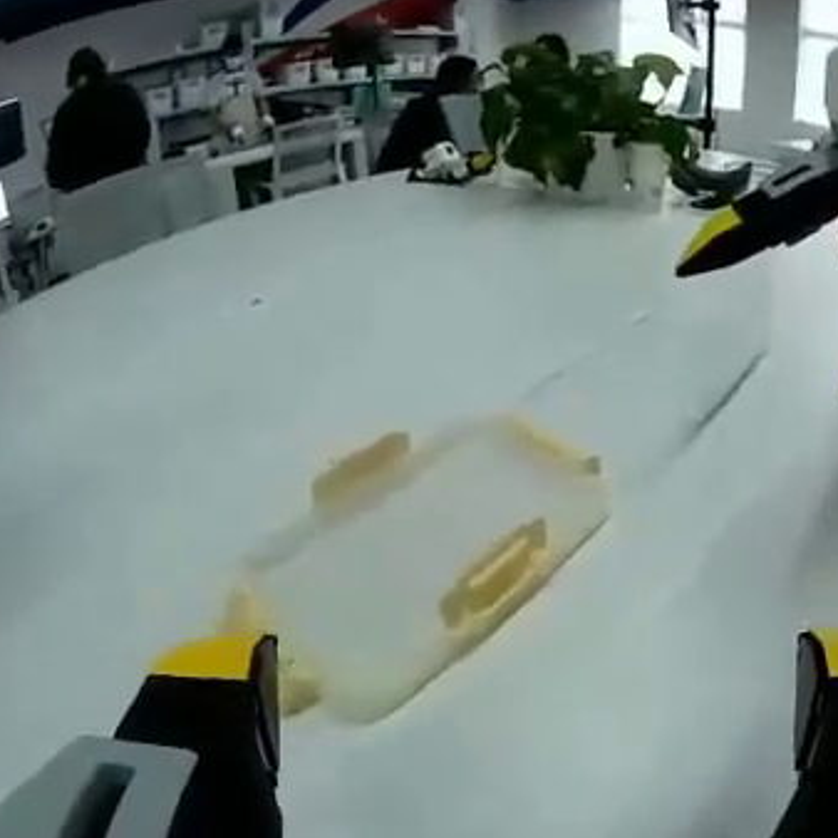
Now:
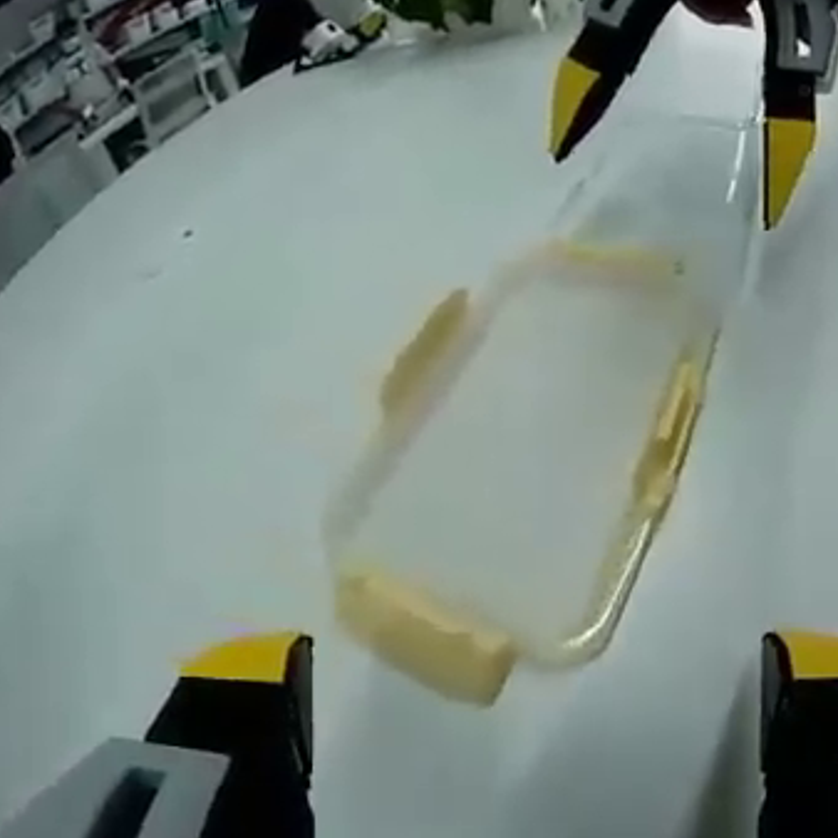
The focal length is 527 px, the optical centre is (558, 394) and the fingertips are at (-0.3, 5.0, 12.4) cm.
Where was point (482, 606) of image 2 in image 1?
[318, 655]
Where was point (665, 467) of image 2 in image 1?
[479, 611]
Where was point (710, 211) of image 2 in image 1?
[644, 430]
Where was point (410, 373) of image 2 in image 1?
[341, 480]
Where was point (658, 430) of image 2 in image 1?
[469, 582]
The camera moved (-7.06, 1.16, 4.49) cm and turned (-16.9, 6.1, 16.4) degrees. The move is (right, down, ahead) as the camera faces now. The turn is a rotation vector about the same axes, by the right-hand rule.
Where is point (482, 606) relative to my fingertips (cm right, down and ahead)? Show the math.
Same point in image 1: (318, 655)
Lens distortion: too large to triangulate
Estimated depth ~ 15.8 cm
Right of the camera ~ -2.4 cm
Down from the camera ~ 6.8 cm
From the fingertips = (right, down, depth) - fingertips = (-2.4, 6.8, 15.8) - (-0.3, 5.0, 12.4) = (-2.1, 1.8, 3.4) cm
Would the fingertips close on that exact spot? no
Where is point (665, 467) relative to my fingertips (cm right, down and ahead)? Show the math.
Same point in image 1: (479, 611)
Lens distortion: small
With the camera's turn undone = (479, 611) rotated by (16.9, -6.1, -16.4) degrees = (469, 468)
Disparity in x = 469 - 665 = -196 px
Pixels from centre = 469 - 558 = -89 px
Depth = (focal length * move right - pixels from centre * move ahead) / disparity = (527 * (-7.06) - (-89) * 4.49) / (-196) = (-3720.62 - (-399.61)) / (-196) = -3321.01 / (-196) = 16.9 cm
Right of the camera = (x - centre x) * depth / focal length = (665 - 558) * 16.9 / 527 = 3.4 cm
Down from the camera = (y - centre y) * depth / focal length = (467 - 394) * 16.9 / 527 = 2.3 cm
From the fingertips = (right, down, depth) - fingertips = (3.4, 2.3, 16.9) - (-0.3, 5.0, 12.4) = (3.7, -2.7, 4.5) cm
Would the fingertips close on that exact spot? no
